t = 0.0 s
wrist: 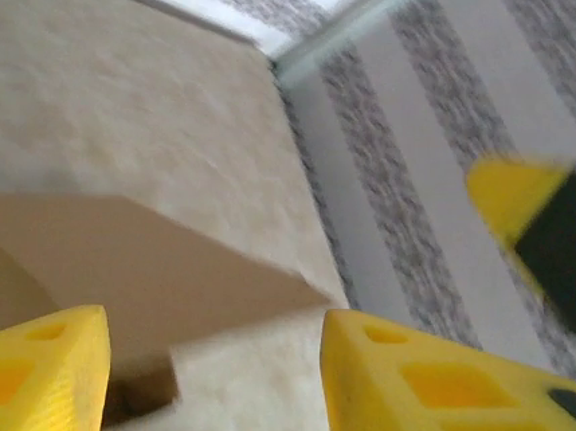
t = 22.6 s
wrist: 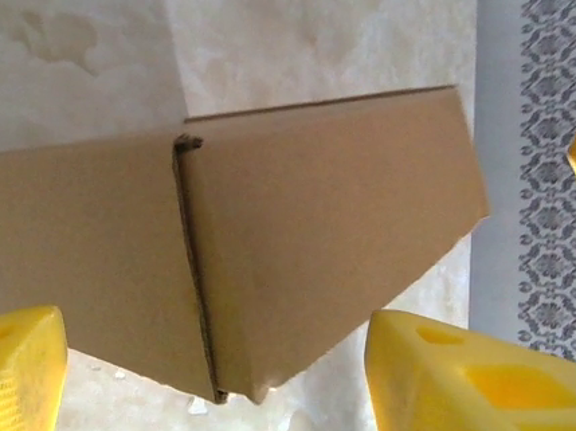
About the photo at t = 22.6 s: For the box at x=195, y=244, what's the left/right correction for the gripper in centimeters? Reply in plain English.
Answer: Compared with the fingertips, the box at x=195, y=244 sits off to the side by 0.4 cm left.
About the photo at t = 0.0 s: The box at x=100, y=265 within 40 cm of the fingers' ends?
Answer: Yep
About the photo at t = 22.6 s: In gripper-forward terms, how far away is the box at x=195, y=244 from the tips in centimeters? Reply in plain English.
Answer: The along-axis distance from the fingertips to the box at x=195, y=244 works out to 1.3 cm.
